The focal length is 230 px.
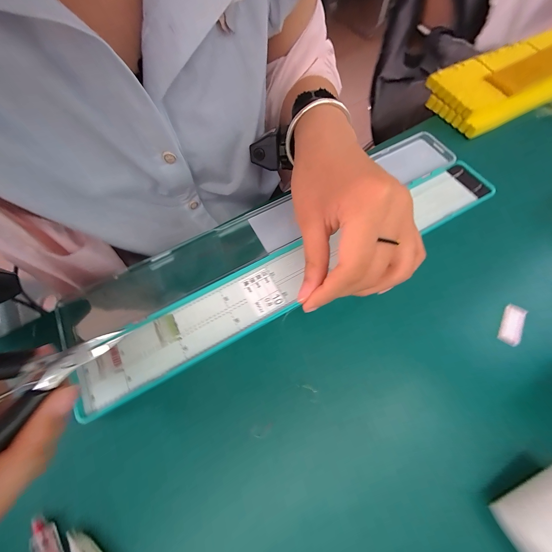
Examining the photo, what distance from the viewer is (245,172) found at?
284 mm

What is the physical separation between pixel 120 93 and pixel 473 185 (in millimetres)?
340

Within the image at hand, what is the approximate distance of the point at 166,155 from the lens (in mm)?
205

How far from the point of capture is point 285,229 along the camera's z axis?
0.24 metres

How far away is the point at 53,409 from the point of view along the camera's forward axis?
11.1 cm

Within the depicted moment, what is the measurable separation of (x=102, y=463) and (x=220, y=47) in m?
0.36

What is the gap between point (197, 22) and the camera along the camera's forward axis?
0.15 meters

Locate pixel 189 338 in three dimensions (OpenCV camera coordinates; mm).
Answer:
(-77, 56, 205)

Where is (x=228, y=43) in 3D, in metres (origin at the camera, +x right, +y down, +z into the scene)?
(-0.039, -0.189, 0.188)

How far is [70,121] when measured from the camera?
161mm

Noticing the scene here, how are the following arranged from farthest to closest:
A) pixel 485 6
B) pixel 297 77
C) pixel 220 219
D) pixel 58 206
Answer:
pixel 485 6 > pixel 220 219 > pixel 297 77 > pixel 58 206

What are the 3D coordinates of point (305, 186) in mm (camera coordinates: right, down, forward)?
(21, -66, 170)

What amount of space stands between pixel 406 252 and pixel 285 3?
0.765 feet

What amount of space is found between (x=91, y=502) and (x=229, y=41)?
14.82 inches

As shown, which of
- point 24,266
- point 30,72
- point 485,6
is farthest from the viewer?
point 485,6

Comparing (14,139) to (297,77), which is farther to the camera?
(297,77)

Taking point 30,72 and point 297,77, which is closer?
point 30,72

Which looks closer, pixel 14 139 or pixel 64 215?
pixel 14 139

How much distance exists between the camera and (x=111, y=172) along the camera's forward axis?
0.20 metres

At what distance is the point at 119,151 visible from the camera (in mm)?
188

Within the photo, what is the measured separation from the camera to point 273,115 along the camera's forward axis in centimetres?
30.3

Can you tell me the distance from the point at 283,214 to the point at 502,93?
1.062ft

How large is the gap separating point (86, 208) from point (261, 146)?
0.17m
